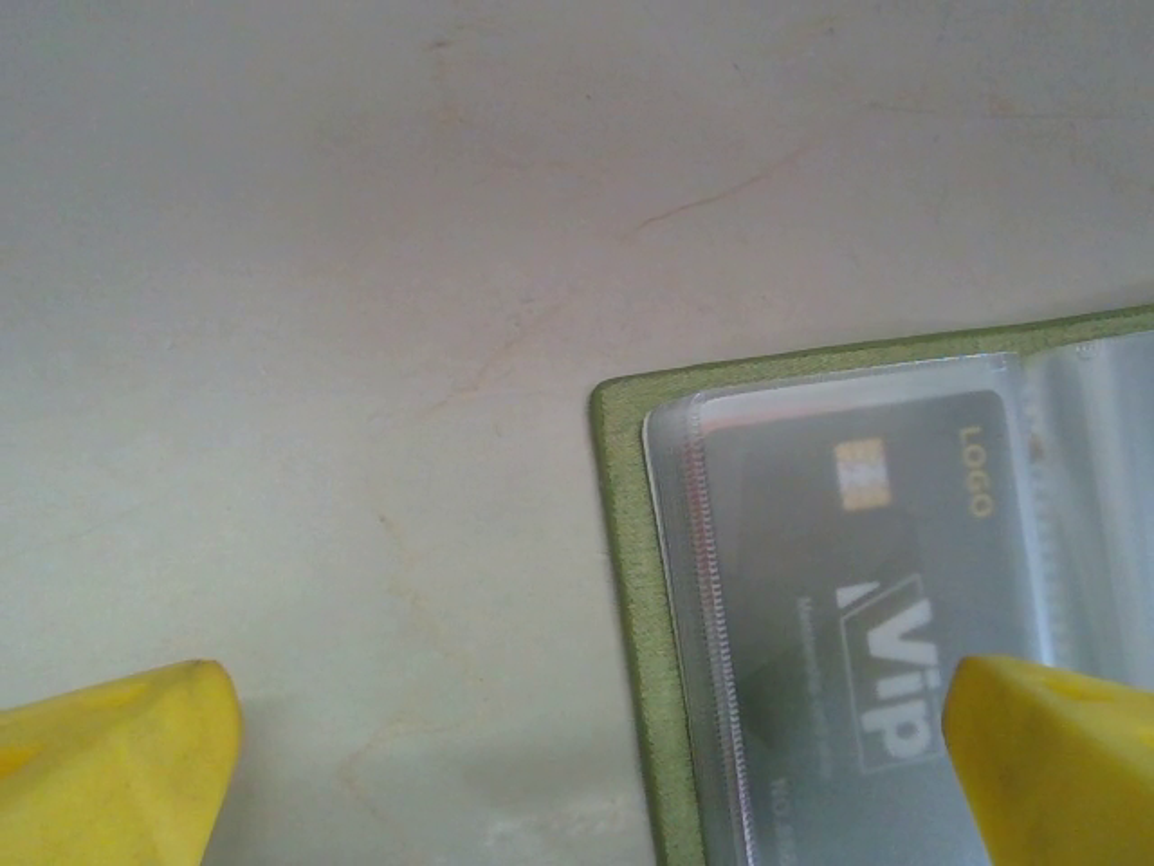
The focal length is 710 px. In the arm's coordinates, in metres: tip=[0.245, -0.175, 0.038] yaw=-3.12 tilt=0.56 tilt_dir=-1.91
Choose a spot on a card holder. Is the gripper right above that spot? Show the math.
Card holder: pixel (630, 632)
Spot straight below the gripper: (559, 654)
Offset right in the picture ≈ 0.012 m
Offset up in the picture ≈ 0.004 m
Picture right, in the arm's axes = (cos(yaw), sin(yaw)) = (cos(-3.12), sin(-3.12)) = (-1.000, -0.022)
Picture up, in the arm's axes = (-sin(yaw), cos(yaw)) = (0.022, -1.000)
Move = offset right × picture right + offset up × picture up = 0.012 × (-1.000, -0.022) + 0.004 × (0.022, -1.000) = (-0.012, -0.004) m
New position = tip + move = (0.245, -0.175) + (-0.012, -0.004) = (0.233, -0.179) m
Length of the move = √((-0.012)² + (-0.004)²) = 0.013 m
Lined up (within 0.02 m)? 0.013 < 0.02, so yes
